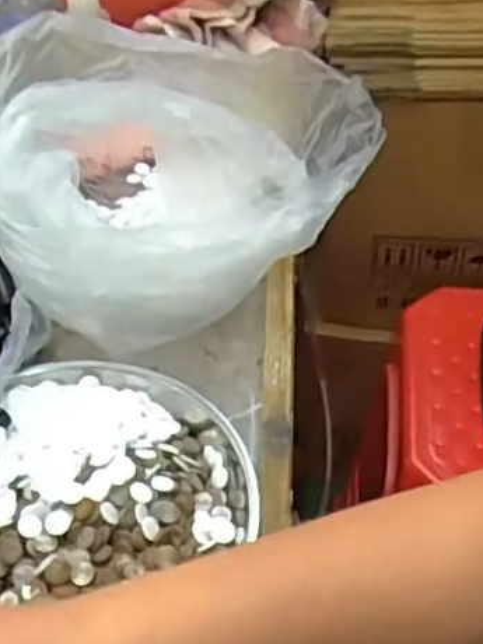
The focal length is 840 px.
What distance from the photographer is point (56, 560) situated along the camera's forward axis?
17.03 inches

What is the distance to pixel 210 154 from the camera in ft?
2.117

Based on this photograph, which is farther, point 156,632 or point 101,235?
point 101,235

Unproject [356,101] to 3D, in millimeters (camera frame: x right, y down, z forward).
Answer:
(81, -156, 603)

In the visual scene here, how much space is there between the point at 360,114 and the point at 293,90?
6.2cm

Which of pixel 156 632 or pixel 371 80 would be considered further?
pixel 371 80

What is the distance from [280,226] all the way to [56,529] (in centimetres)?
25.3

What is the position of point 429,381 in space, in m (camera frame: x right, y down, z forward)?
(0.181, 0.058, 0.808)

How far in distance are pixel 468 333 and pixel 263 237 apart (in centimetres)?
35.2

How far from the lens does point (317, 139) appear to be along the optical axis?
2.042ft

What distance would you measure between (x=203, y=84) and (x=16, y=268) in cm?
20.5

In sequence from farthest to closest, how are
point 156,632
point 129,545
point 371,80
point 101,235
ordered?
point 371,80 → point 101,235 → point 129,545 → point 156,632

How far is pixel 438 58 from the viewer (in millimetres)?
793

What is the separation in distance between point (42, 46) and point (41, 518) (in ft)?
1.123

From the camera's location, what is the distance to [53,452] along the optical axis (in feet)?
1.596

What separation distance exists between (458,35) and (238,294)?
1.224 ft

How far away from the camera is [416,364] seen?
823 mm

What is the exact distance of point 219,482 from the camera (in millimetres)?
502

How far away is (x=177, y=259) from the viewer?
0.548m

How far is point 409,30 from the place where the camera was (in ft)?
2.603

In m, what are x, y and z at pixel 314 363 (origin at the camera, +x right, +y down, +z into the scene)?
(0.093, 0.054, 1.073)

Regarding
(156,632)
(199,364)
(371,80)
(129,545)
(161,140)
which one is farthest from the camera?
(371,80)

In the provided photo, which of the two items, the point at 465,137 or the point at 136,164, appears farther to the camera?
the point at 465,137
